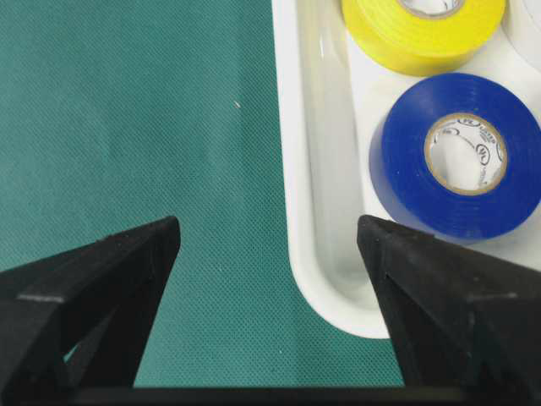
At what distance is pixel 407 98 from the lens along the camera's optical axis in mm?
240

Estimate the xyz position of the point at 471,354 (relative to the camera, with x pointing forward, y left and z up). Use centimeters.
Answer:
(8.7, -3.2, -2.3)

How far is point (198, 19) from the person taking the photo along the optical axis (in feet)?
0.858

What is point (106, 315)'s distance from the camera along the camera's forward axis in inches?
4.21

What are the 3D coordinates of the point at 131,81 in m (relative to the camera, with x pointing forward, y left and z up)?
(0.251, 0.062, 0.059)

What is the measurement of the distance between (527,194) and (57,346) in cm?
20.8

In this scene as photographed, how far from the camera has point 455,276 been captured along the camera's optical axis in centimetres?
9.8

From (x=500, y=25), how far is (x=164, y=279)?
0.222 meters

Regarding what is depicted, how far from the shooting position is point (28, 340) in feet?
0.260

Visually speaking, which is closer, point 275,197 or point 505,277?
point 505,277

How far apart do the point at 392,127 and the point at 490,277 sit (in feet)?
0.487

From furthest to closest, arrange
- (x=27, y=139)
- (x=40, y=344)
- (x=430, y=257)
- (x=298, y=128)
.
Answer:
(x=27, y=139) → (x=298, y=128) → (x=430, y=257) → (x=40, y=344)

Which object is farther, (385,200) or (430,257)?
(385,200)

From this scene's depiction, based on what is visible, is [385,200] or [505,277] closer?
[505,277]

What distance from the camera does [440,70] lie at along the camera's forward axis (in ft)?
0.846

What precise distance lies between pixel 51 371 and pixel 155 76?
18.9 centimetres

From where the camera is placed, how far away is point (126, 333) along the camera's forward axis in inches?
4.91

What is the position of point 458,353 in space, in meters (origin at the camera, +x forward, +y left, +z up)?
(0.116, -0.041, -0.030)

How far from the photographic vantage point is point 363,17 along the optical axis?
250mm

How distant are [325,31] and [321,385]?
16.3 centimetres

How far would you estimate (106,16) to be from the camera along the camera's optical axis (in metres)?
0.257

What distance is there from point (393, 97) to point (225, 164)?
8.6 centimetres

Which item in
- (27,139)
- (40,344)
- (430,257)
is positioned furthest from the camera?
(27,139)
